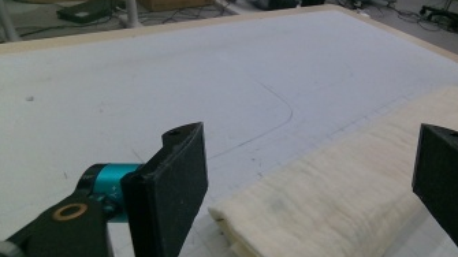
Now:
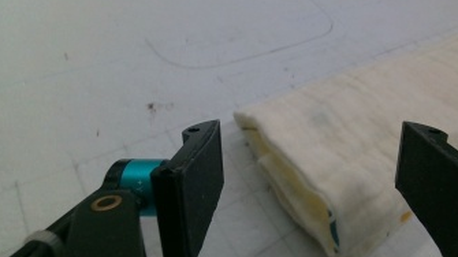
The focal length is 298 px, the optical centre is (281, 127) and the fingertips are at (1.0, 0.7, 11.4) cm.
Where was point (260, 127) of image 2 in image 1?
[227, 220]
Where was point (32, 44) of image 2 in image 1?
[36, 169]
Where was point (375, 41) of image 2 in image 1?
[330, 122]
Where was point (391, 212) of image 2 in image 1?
out of view
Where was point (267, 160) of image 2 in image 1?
[236, 247]
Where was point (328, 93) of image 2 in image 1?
[285, 181]
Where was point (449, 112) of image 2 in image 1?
[387, 182]
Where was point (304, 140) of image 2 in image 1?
[264, 226]
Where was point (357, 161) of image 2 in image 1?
[310, 238]
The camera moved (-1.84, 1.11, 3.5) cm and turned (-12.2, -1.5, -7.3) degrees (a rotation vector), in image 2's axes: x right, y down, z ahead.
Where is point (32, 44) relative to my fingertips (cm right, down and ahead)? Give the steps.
In image 1: (36, 169)
Lens distortion: small
Without the rotation = (36, 169) rotated by (12.2, 1.5, 7.3) degrees = (49, 75)
Disparity in y = 75 − 44 = 31 px
Pixels from centre = 75 − 127 = -52 px
Depth = (focal length × move down − pixels from centre × move ahead) ÷ disparity = (298 × 1.11 − (-52) × 3.5) ÷ 31 = (330.78 − (-182)) ÷ 31 = 512.78 ÷ 31 = 16.5 cm
Right of the camera ≈ -14.0 cm
Down from the camera ≈ -4.6 cm
Offset = (right, down, depth) − fingertips = (-14.0, -4.6, 16.5) − (1.0, 0.7, 11.4) = (-15.0, -5.3, 5.1) cm
Between the fingers? no
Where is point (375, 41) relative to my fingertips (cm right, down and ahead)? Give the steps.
In image 1: (330, 122)
Lens distortion: small
Without the rotation = (330, 122) rotated by (12.2, 1.5, 7.3) degrees = (344, 64)
Disparity in x = 344 − 375 = -31 px
Pixels from centre = 344 − 281 = 63 px
Depth = (focal length × move right − pixels from centre × move ahead) ÷ disparity = (298 × (-1.84) − 63 × 3.5) ÷ (-31) = (-548.32 − 220.5) ÷ (-31) = -768.82 ÷ (-31) = 24.8 cm
Right of the camera = (x − centre x) × depth ÷ focal length = (375 − 281) × 24.8 ÷ 298 = 7.8 cm
Down from the camera = (y − centre y) × depth ÷ focal length = (41 − 127) × 24.8 ÷ 298 = -7.2 cm
Offset = (right, down, depth) − fingertips = (7.8, -7.2, 24.8) − (1.0, 0.7, 11.4) = (6.8, -7.9, 13.4) cm
Between the fingers? no
